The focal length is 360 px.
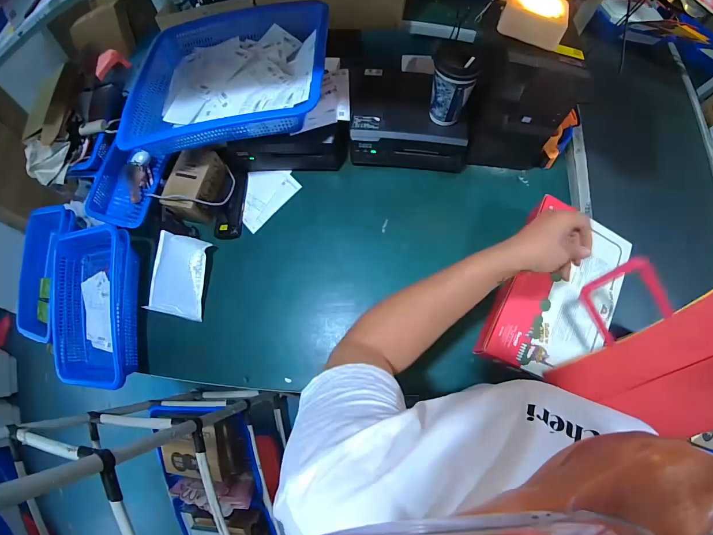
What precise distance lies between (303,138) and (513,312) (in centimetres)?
54.5

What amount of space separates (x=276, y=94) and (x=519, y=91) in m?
0.449

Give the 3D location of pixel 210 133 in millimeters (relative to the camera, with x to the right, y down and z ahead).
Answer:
(-318, -271, 662)

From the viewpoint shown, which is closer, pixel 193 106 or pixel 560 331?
pixel 560 331

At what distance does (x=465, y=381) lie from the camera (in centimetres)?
63.1

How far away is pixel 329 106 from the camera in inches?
28.11

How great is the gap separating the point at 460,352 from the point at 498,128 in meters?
0.456

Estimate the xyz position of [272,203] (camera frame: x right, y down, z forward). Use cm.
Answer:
(-19.5, -14.4, 79.3)

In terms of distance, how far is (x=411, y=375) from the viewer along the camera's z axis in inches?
26.78

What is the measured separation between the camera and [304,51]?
26.59 inches

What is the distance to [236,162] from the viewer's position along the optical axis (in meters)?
0.782

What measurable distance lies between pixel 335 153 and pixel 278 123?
0.148 meters

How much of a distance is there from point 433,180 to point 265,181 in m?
0.393

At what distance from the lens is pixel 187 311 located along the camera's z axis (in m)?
0.743

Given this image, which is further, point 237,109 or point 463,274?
point 237,109

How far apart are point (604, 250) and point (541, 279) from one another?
16.7 cm

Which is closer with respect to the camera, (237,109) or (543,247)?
(543,247)

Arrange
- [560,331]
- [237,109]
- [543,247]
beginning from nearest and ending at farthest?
[543,247] < [560,331] < [237,109]

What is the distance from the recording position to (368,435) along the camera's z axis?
0.220 metres

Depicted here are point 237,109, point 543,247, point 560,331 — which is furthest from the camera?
point 237,109

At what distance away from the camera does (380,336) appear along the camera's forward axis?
417mm

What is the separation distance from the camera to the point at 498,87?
523mm

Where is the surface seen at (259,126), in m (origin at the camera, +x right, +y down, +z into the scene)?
(-0.203, -0.271, 0.647)
